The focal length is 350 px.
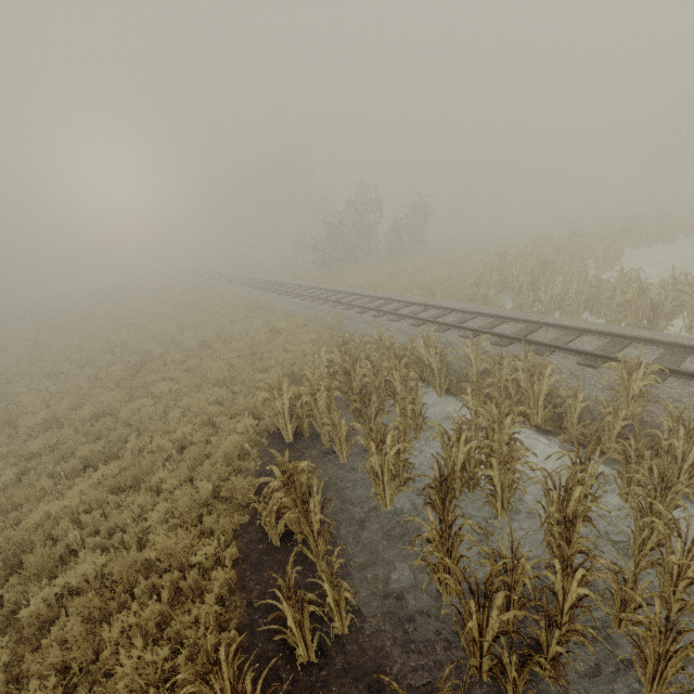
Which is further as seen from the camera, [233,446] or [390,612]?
[233,446]

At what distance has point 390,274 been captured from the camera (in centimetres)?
2464

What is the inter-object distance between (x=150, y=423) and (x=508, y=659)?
10052 mm

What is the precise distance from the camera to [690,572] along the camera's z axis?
395 cm

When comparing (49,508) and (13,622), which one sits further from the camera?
(49,508)

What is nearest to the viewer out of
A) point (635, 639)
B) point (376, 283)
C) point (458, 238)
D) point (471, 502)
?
point (635, 639)

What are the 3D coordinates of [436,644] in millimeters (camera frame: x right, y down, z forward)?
(1133, 3770, 4395)

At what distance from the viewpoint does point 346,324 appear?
1571cm

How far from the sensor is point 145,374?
14023mm

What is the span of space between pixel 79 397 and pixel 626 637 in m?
16.1

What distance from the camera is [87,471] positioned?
8.63 metres

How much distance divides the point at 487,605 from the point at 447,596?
1.57 metres

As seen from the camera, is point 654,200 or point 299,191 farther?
point 299,191

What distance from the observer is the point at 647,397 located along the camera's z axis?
22.1ft

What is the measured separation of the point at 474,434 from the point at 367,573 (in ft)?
13.0

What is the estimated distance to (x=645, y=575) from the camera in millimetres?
4812

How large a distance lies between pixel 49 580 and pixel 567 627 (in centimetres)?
802

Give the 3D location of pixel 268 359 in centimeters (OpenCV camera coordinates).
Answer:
(-310, 49, 1370)

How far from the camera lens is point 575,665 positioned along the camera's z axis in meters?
4.02

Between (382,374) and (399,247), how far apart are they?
2692cm

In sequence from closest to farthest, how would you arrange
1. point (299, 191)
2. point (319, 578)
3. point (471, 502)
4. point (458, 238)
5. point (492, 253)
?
point (319, 578), point (471, 502), point (492, 253), point (458, 238), point (299, 191)
